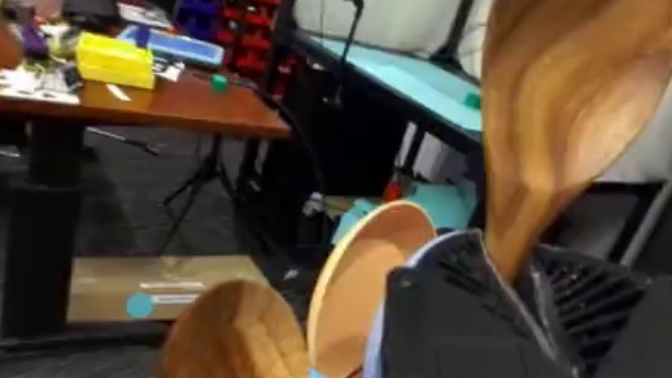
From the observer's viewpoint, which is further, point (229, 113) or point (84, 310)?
point (84, 310)

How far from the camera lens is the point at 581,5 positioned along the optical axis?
16.1cm

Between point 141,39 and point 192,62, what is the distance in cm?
19.1

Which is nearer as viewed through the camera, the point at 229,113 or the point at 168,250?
the point at 229,113

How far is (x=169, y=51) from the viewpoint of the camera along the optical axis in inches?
70.98

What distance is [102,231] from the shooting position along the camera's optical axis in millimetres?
2298

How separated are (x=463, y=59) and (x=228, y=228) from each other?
56.89 inches

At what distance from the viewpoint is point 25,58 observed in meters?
1.227

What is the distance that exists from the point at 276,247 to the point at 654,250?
1.578 meters

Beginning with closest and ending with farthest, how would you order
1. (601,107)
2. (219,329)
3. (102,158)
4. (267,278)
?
(601,107) < (219,329) < (267,278) < (102,158)

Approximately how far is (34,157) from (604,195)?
2025 mm

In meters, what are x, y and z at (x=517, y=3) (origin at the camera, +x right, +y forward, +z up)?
(0.054, 0.164, 0.055)

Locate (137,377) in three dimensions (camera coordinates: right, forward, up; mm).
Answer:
(-552, 1609, -526)

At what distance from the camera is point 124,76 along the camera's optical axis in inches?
57.10

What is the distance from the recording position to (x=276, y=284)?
7.253 feet

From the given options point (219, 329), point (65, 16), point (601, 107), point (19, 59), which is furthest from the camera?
point (65, 16)

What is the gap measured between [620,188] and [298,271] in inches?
51.52

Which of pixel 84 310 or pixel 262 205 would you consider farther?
pixel 262 205

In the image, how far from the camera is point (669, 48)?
0.509 feet

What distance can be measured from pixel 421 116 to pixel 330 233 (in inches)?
31.90

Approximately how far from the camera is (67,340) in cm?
155.2

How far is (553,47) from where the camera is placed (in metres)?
0.162

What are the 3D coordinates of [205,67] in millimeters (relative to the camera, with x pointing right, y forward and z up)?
(-418, 1859, 391)
